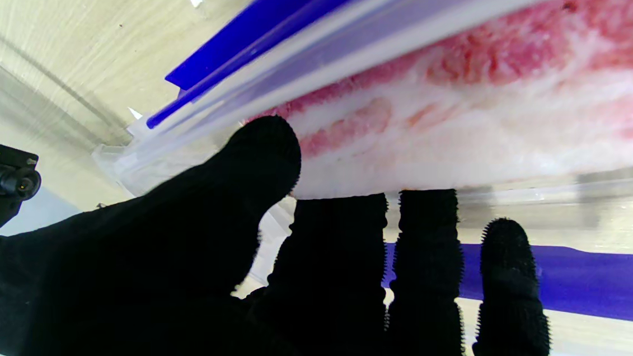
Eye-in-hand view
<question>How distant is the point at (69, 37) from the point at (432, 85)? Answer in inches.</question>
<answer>about 8.3 in</answer>
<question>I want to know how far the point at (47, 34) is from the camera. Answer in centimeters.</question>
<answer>about 19.0 cm</answer>
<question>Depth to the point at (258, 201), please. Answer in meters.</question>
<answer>about 0.078 m</answer>
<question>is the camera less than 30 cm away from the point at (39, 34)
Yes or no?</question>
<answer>yes</answer>
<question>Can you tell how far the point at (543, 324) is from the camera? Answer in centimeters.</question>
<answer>about 10.3 cm</answer>
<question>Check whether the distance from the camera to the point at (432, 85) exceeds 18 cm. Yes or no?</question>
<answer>no</answer>
